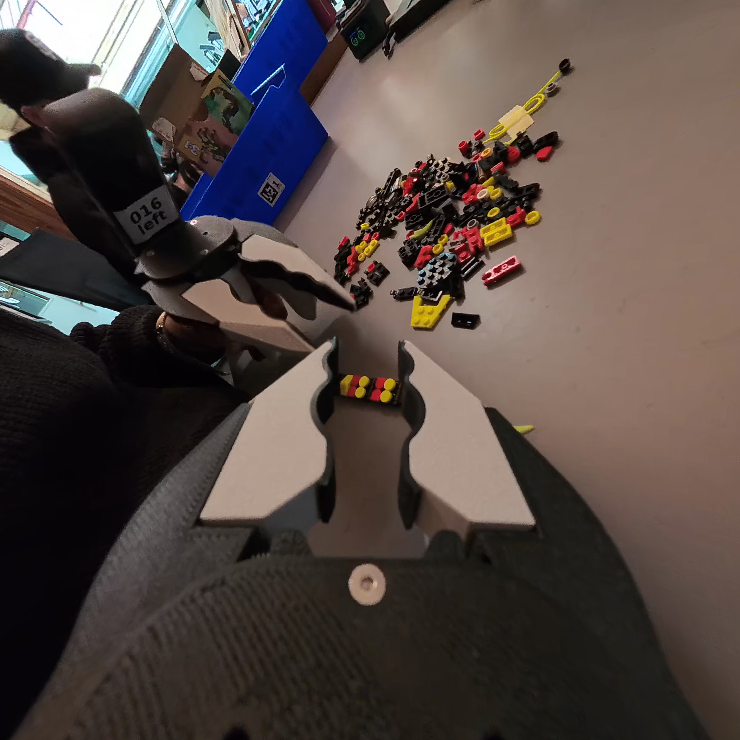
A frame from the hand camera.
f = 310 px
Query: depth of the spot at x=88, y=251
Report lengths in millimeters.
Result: around 1203 millimeters
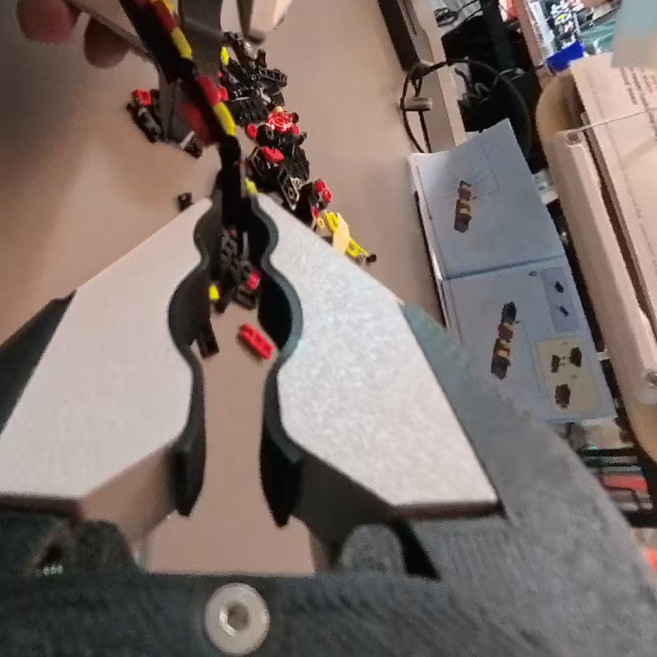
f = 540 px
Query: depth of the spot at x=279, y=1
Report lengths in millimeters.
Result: around 121 millimeters
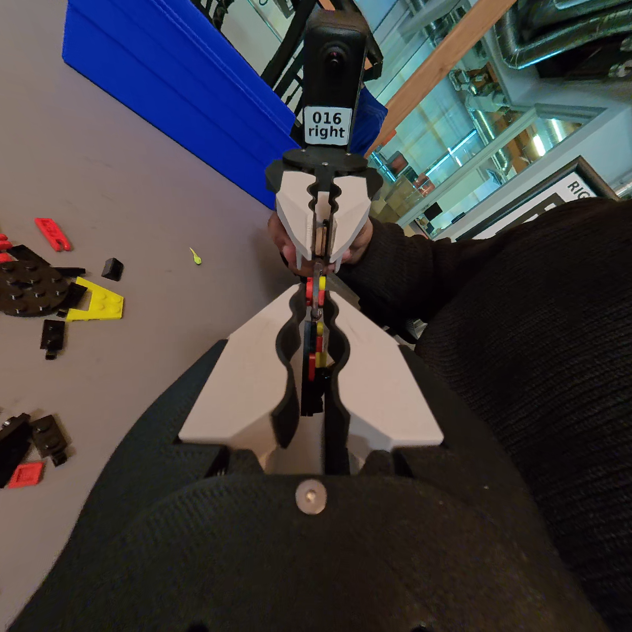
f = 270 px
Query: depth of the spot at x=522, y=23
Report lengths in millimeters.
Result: around 2740 millimeters
